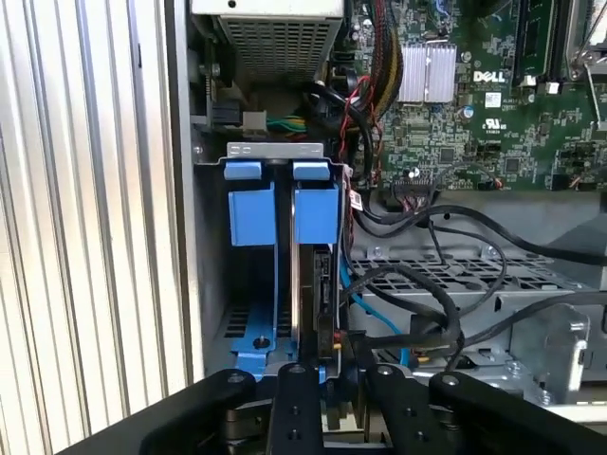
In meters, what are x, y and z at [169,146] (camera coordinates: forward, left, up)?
(0.323, 0.115, 0.074)

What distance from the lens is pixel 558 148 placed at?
32.0 centimetres

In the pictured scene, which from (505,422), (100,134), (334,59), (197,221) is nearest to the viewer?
(505,422)

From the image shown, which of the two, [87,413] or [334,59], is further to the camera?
[87,413]

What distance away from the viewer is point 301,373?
0.104 m

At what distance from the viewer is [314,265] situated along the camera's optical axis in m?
0.188

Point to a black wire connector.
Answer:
[354,338]

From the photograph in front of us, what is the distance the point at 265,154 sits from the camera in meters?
0.172

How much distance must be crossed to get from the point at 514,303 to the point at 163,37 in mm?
337

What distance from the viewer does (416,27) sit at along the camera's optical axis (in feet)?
0.956

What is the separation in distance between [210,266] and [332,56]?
19.1cm

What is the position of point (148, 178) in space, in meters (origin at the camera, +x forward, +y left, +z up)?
(0.325, 0.134, 0.047)

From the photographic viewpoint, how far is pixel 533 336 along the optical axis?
237 mm

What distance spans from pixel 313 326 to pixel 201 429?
0.360 feet

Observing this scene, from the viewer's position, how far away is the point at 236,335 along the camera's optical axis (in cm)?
23.7

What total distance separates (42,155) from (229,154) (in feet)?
0.768

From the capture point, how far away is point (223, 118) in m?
0.183

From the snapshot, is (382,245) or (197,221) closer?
(197,221)
